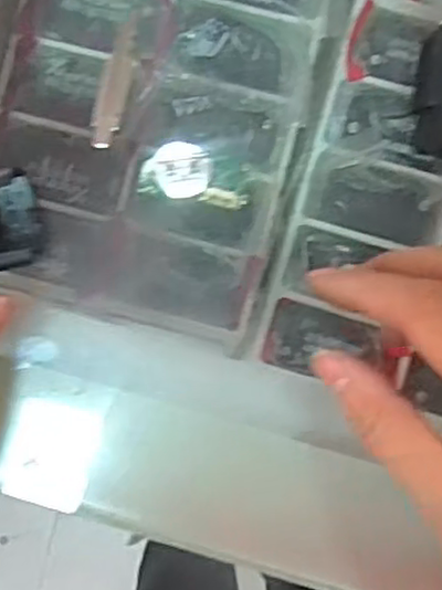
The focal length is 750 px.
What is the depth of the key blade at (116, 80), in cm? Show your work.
Edge pixels: (139, 10), (96, 149)
Real size ≈ 5.1 cm
Size in the image = √((139 - 96)² + (149 - 10)²) = 145 px
Distance = focal length × real size / size in the image = 750 × 5.1 / 145 = 26.4 cm
